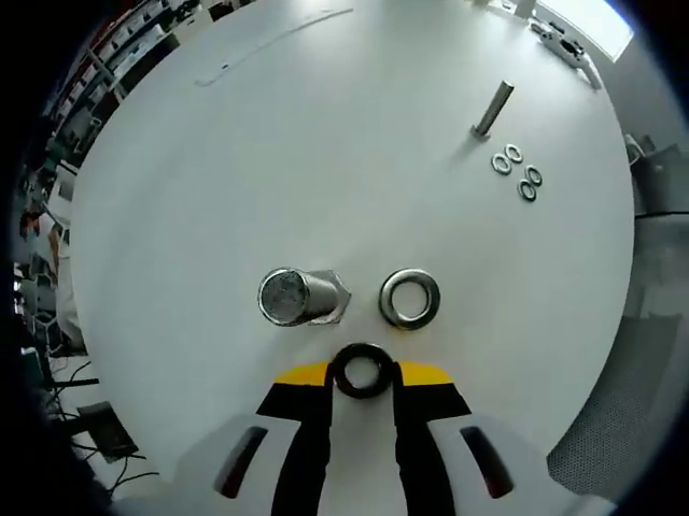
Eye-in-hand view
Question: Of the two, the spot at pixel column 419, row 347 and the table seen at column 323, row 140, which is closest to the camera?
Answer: The spot at pixel column 419, row 347 is in front.

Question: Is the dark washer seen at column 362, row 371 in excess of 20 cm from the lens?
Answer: no

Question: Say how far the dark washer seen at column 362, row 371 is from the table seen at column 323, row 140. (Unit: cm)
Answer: About 16.0 cm.

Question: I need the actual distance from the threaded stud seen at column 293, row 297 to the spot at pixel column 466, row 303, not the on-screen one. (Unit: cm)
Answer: 10.8 cm or so.

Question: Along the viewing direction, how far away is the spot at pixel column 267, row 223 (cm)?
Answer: 14.1 cm or so.

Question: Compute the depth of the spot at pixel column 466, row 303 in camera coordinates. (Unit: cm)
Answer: I'd estimate 12.9 cm.

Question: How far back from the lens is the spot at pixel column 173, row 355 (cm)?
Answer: Approximately 12.9 cm.

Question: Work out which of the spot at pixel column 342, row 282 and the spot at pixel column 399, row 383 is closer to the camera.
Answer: It's the spot at pixel column 399, row 383.

